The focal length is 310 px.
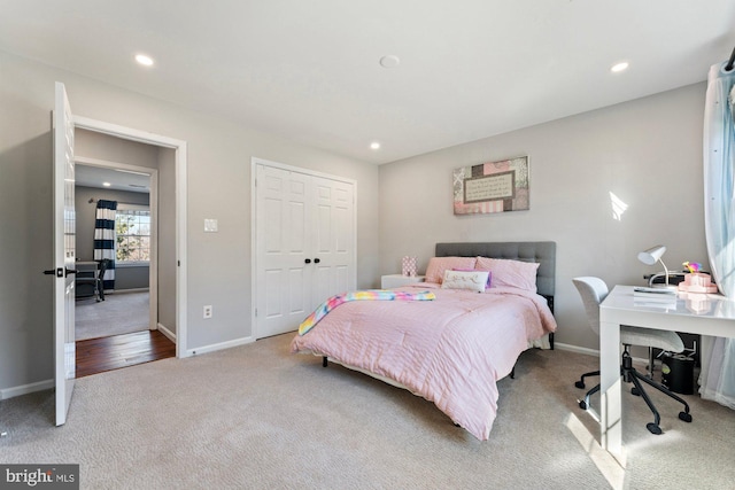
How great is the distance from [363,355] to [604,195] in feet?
9.20

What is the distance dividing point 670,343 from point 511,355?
90cm

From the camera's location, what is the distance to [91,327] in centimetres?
419

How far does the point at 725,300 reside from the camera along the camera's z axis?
77.3 inches

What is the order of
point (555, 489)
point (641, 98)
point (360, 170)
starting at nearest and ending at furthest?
point (555, 489) < point (641, 98) < point (360, 170)

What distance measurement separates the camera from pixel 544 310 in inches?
114

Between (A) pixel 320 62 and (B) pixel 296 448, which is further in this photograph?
(A) pixel 320 62

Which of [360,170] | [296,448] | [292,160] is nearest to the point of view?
[296,448]

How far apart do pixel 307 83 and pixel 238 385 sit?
8.31 ft

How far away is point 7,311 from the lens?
2.25 metres

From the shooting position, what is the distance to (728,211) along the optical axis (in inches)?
87.1

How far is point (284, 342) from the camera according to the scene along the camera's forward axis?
11.6 ft

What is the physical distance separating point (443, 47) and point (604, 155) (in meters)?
2.09

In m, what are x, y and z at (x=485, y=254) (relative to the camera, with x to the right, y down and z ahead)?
(1.45, 0.11, 3.82)

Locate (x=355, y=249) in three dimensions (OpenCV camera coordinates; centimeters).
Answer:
(-19, 7, 477)

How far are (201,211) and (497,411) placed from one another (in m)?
3.16

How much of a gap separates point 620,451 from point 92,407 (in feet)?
10.5

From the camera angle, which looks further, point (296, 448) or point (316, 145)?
point (316, 145)

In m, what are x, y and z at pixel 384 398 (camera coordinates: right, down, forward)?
(0.12, 1.10, 2.21)

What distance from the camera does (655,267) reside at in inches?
111

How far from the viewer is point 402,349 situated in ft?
6.83

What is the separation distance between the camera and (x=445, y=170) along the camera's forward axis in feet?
14.2

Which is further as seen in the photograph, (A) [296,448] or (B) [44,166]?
(B) [44,166]
